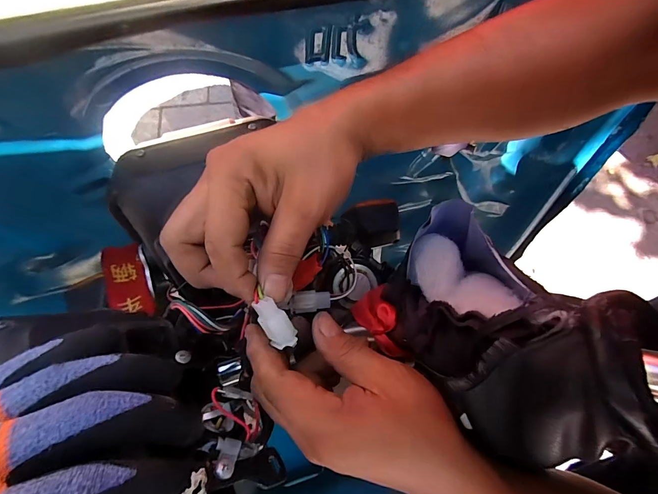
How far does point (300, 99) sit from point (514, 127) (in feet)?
0.755

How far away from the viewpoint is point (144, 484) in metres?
0.145

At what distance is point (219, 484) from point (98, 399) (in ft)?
0.259

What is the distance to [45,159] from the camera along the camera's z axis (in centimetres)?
36.5

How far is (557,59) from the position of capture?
0.223 metres

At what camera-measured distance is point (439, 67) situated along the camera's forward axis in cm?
22.8

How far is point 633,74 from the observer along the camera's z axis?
0.758 ft

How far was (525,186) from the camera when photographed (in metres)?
0.518

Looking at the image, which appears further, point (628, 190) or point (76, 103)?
point (628, 190)

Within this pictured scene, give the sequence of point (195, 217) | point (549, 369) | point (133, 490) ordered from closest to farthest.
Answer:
point (133, 490) < point (549, 369) < point (195, 217)

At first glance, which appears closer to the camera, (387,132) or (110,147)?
(387,132)

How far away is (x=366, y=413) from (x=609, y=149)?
0.457 meters

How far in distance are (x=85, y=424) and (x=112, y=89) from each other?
308 millimetres

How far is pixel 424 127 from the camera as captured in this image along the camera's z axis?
0.245 m

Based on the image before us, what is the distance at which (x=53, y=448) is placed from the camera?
142mm

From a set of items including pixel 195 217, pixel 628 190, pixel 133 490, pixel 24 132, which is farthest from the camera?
pixel 628 190

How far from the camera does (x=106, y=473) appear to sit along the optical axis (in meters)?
0.138

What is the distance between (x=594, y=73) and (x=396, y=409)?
0.258 m

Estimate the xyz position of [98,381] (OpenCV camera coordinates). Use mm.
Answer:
(-108, 64, 171)

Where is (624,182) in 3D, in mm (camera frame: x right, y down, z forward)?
(1241, -269, 1399)

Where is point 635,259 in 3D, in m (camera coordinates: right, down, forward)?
(1.163, 0.047, 1.250)

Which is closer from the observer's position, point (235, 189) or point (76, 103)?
point (235, 189)

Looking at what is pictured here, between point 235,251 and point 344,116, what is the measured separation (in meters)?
0.106
